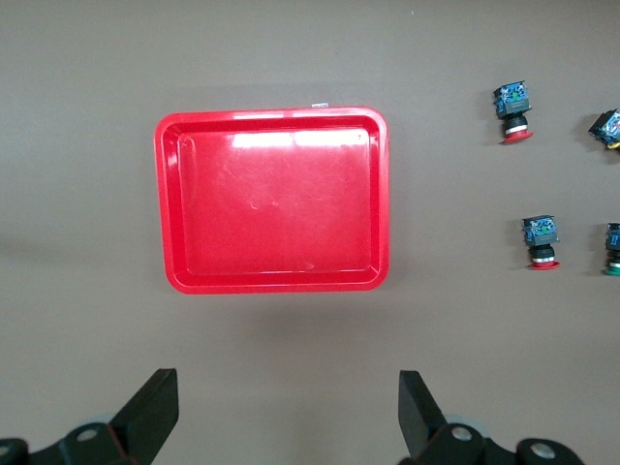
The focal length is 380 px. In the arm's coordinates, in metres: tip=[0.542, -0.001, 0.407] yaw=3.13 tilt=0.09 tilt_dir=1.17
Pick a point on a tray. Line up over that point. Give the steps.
Tray: at (274, 196)
Spot straight below the gripper: (315, 231)
Offset right in the image ≈ -0.061 m
Offset up in the image ≈ 0.054 m
Image right, in the arm's axes = (cos(yaw), sin(yaw)) = (cos(3.13), sin(3.13)) = (-1.000, 0.012)
Image up, in the arm's axes = (-sin(yaw), cos(yaw)) = (-0.012, -1.000)
Move = offset right · image right + offset up · image up = -0.061 · (-1.000, 0.012) + 0.054 · (-0.012, -1.000) = (0.060, -0.055) m
Goal = tip + move = (0.542, -0.001) + (0.060, -0.055) = (0.602, -0.056) m
Length of the move = √(0.060² + (-0.055)²) = 0.081 m
Lined up before the move (within 0.02 m)? 0.081 ≥ 0.02, so no
